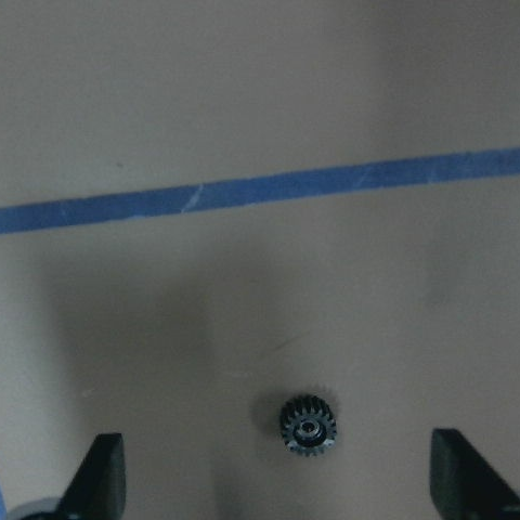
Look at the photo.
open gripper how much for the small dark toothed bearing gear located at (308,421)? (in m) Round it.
Best guess: 0.02 m.
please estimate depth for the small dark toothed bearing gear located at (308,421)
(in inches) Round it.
The depth is 8 in.
